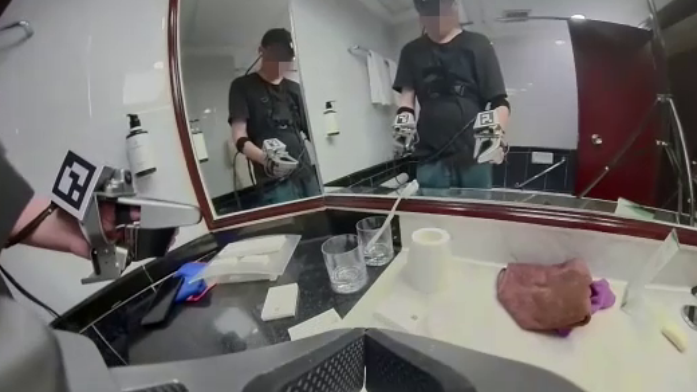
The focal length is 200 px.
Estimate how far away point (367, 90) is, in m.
1.19
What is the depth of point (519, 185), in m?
2.03
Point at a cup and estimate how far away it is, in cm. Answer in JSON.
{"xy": [349, 269], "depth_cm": 36.4}
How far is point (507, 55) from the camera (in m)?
1.44
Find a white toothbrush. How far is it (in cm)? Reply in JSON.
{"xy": [412, 188], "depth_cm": 42.2}
